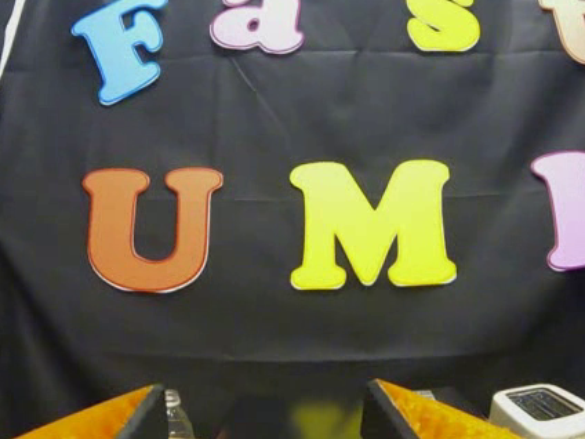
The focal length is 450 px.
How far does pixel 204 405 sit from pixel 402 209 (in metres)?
0.607

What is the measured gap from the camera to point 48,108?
92.0 cm

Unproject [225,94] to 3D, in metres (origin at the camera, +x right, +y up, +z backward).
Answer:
(-0.147, 0.313, -0.932)

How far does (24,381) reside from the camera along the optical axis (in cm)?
83.7

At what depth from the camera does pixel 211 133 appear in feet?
3.025

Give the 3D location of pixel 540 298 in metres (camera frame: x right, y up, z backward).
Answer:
(0.500, -0.187, -0.780)

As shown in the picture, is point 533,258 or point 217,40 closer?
point 533,258

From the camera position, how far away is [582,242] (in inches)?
30.95

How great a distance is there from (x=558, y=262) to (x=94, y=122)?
3.532ft

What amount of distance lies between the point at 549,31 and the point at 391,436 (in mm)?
1162

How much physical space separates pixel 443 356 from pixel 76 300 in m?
0.767

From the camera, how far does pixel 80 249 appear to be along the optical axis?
87.6 cm

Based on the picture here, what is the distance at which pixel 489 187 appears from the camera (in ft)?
2.856

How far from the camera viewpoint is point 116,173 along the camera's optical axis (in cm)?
89.4

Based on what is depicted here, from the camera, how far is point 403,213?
0.875 meters

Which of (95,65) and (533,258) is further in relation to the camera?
(95,65)

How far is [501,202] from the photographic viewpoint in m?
0.852

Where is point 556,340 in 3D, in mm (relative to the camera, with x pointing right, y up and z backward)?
(552, -291, -772)

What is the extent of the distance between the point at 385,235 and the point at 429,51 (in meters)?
0.501

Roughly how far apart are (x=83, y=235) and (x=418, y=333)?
28.89 inches
